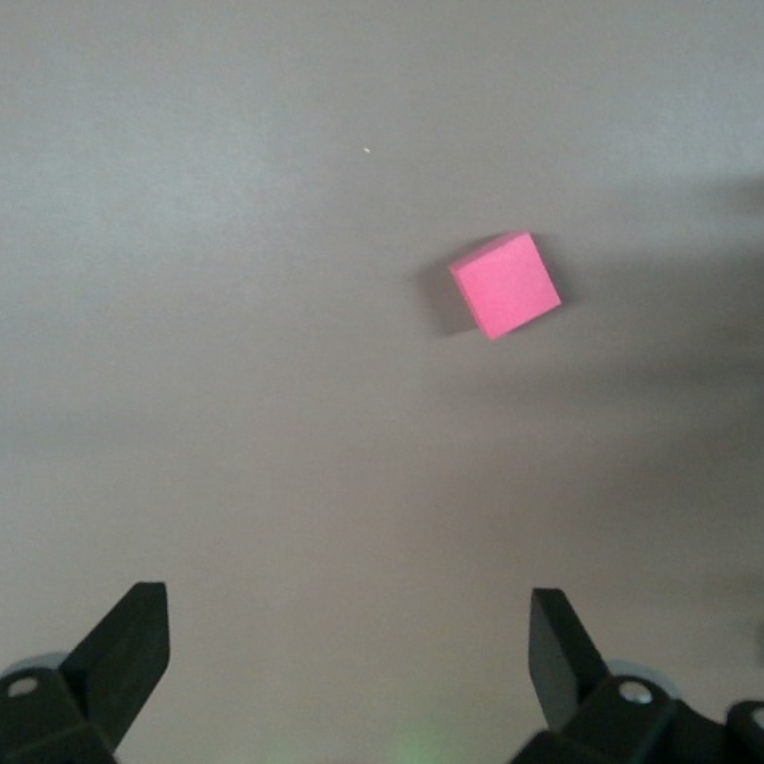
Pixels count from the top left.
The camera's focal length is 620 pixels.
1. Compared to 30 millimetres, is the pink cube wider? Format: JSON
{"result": true}
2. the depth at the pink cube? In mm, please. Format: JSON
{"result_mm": 456}
